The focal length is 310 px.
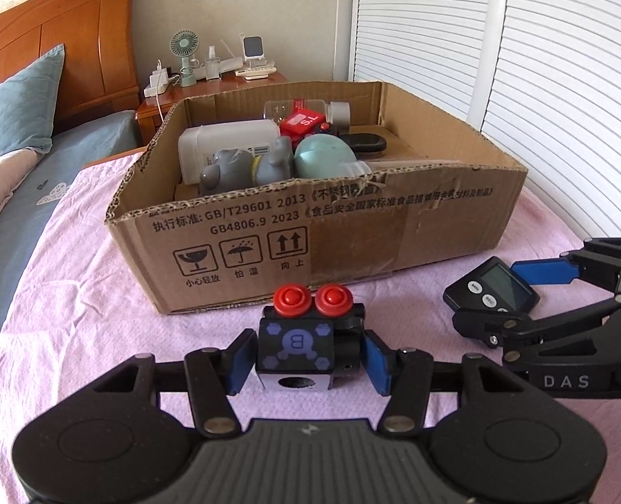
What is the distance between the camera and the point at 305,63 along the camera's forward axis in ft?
3.618

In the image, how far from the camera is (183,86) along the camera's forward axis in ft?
2.816

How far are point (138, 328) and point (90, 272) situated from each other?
82 mm

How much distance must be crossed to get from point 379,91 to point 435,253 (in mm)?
255

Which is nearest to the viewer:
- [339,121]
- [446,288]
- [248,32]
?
[446,288]

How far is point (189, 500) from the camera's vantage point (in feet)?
0.114

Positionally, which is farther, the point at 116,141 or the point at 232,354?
the point at 116,141

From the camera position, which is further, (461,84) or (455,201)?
(461,84)

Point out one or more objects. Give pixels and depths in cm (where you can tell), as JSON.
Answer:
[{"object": "small fan", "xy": [185, 51], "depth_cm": 78.6}, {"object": "timer", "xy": [493, 294], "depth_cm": 17.8}, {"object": "white bottle", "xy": [227, 143], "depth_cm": 22.2}, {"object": "cardboard box", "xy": [313, 235], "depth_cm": 15.4}, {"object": "clear bottle", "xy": [313, 108]}, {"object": "teal round case", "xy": [325, 157], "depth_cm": 20.0}]

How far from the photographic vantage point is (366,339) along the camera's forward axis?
0.126 meters

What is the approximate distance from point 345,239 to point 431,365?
0.288 ft

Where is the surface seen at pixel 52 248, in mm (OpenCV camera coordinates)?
(-250, -6, 216)

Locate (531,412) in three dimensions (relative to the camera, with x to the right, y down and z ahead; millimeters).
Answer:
(54, 38, 51)

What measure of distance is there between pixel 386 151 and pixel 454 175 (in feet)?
0.543

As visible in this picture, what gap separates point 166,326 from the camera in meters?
0.167

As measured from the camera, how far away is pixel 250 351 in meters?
0.122

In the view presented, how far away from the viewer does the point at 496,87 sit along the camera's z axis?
0.464 metres

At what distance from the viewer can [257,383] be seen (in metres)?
0.145
